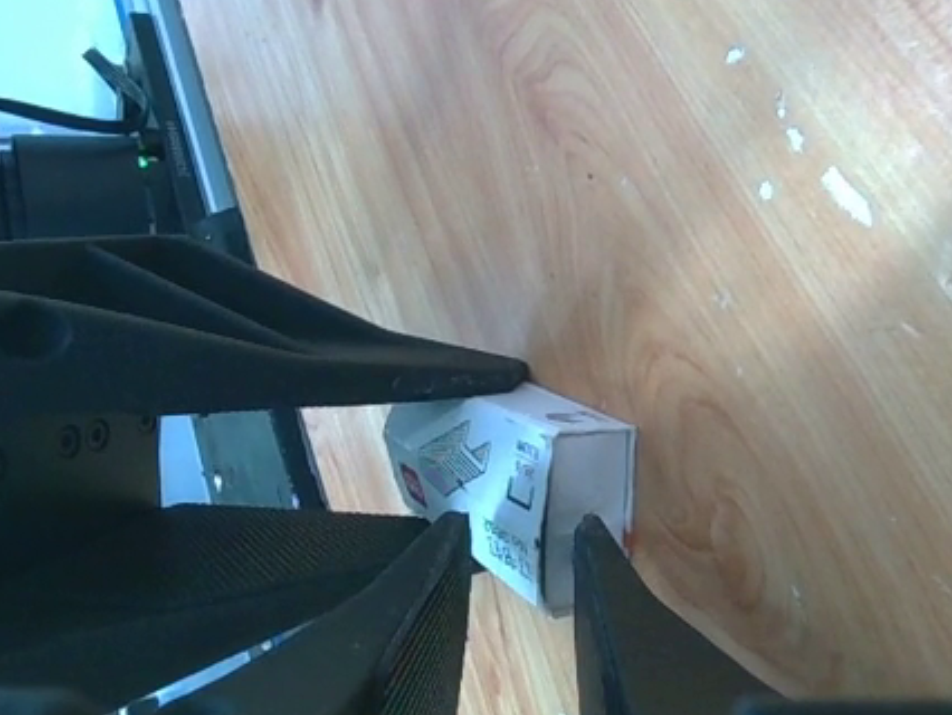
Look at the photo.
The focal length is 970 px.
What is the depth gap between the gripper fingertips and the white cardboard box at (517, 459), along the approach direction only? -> 1.3 centimeters
